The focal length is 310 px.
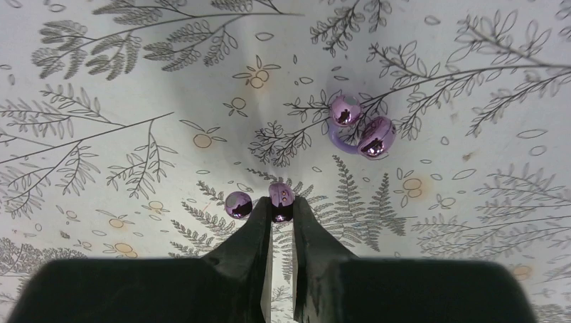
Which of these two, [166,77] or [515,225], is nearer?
[166,77]

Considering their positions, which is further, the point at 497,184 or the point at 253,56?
the point at 497,184

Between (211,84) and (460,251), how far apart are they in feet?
0.562

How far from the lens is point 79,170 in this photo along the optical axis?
161mm

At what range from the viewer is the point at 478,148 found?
5.56 inches

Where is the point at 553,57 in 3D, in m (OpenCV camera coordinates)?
(0.101, -0.039, 0.116)

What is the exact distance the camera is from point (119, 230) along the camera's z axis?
18.9cm

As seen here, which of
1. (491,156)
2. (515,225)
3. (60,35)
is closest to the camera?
(60,35)

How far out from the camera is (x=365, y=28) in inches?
4.45

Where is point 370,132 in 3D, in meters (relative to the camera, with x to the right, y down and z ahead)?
(0.034, -0.012, 0.125)

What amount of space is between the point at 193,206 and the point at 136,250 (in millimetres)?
63

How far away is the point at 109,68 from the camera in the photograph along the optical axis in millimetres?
127

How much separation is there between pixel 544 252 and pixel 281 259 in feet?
0.519

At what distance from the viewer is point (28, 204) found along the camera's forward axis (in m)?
0.179

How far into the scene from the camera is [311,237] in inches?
3.61

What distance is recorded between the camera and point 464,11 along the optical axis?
108mm

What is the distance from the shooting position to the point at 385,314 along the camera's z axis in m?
0.029

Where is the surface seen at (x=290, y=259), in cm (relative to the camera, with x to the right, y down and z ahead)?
(0.3, 6.3, 19.7)

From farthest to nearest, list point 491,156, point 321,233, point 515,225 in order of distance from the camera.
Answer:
point 515,225 → point 491,156 → point 321,233

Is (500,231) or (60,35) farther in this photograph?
(500,231)

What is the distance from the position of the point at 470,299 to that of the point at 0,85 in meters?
0.183

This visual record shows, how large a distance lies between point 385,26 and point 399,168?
0.222 ft

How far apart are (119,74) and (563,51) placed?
17.4cm
